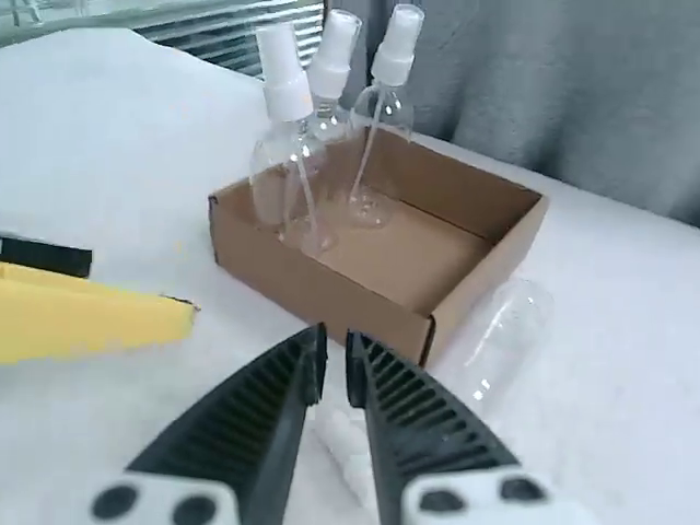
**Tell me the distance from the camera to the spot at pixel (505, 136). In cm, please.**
Approximately 45 centimeters.

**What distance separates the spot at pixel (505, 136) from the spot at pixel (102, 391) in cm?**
Approximately 38 centimeters.

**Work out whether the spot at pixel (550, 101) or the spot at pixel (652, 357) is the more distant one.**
The spot at pixel (550, 101).

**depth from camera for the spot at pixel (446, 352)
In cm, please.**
Approximately 27 centimeters.

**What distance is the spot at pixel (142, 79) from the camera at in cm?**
Approximately 51 centimeters.

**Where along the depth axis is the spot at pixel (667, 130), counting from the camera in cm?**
Approximately 37 centimeters.

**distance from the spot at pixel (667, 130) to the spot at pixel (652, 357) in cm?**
Approximately 18 centimeters.

